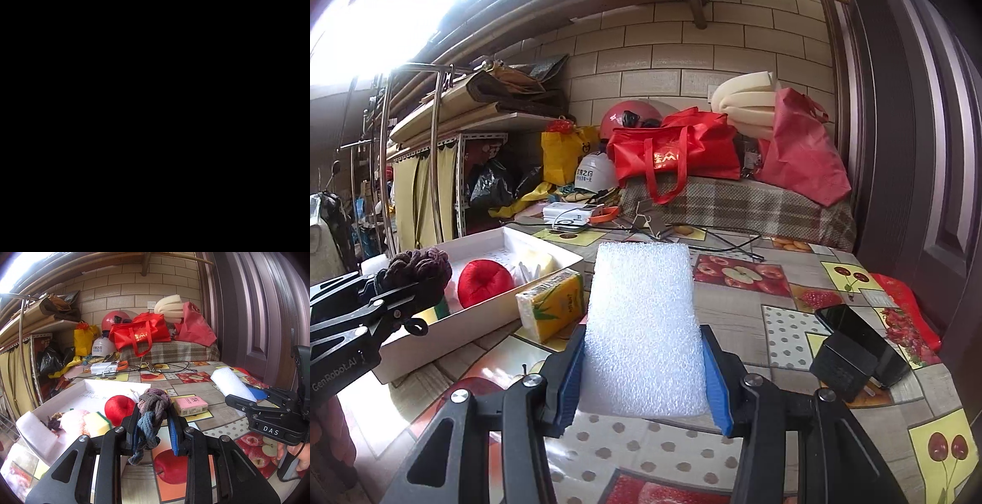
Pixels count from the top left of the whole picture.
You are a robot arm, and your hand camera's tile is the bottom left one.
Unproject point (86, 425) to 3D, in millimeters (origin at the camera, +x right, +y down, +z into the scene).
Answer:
(-108, 76, 160)

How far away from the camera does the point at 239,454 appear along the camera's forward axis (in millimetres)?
48

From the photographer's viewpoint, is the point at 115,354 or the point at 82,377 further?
the point at 115,354

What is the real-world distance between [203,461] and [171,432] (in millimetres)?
37

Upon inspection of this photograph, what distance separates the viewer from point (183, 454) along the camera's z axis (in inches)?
2.57

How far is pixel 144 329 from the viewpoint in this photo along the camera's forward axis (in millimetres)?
723

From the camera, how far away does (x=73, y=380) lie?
0.459 metres

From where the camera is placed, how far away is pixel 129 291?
0.892m

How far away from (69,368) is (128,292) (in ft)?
2.800

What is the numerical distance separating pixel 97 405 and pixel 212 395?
0.348m

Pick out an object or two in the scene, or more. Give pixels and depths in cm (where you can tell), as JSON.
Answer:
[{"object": "white foam block", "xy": [36, 429]}, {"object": "braided chenille cloth", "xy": [153, 407], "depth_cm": 9.5}, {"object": "fruit-print tablecloth", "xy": [203, 387], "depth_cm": 40.2}, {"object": "pink packet", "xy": [190, 405], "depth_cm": 25.6}, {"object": "white tray", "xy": [116, 385], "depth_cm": 35.6}, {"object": "yellow-green sponge", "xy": [97, 423], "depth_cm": 15.3}]

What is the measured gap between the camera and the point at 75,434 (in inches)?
6.24

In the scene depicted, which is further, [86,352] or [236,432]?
[86,352]

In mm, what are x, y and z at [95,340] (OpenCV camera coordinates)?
(-459, -300, 824)

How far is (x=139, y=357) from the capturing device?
781 millimetres

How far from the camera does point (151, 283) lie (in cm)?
88.6

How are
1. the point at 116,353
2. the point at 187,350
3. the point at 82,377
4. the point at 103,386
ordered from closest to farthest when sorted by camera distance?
the point at 103,386, the point at 82,377, the point at 187,350, the point at 116,353

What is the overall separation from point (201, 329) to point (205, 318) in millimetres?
299
